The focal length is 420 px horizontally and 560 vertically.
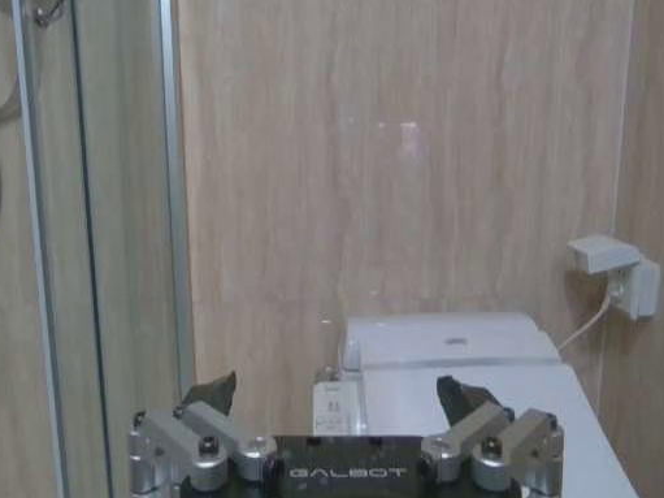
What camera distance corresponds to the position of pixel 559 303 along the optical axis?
111.8 centimetres

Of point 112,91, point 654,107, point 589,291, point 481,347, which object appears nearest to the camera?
point 112,91

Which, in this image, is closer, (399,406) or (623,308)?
(399,406)

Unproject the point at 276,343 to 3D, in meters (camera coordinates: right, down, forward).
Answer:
(-0.147, 0.182, 1.083)

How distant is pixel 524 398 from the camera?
0.74 metres

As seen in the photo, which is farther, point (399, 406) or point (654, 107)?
point (654, 107)

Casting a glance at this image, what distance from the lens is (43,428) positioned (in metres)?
1.07

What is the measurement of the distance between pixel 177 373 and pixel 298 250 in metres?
0.38

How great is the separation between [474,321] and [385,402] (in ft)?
0.99

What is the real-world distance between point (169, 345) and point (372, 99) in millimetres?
656

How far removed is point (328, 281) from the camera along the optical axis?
1.08 meters

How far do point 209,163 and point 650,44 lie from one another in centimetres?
103.9

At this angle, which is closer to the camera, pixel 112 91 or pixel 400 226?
pixel 112 91

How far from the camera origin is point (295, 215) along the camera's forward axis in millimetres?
1053

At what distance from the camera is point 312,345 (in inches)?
42.87

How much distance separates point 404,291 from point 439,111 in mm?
347

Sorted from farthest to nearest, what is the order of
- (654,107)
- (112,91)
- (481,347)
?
1. (654,107)
2. (481,347)
3. (112,91)

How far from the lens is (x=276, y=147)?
1.03 m

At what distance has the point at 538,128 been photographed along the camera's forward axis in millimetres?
1050

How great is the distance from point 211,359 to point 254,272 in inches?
8.09

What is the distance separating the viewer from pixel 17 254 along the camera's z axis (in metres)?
1.02

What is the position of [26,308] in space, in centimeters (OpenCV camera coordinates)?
(-77.1, 11.3, 103.6)

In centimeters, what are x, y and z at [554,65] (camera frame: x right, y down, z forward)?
(53.4, -33.1, 103.0)
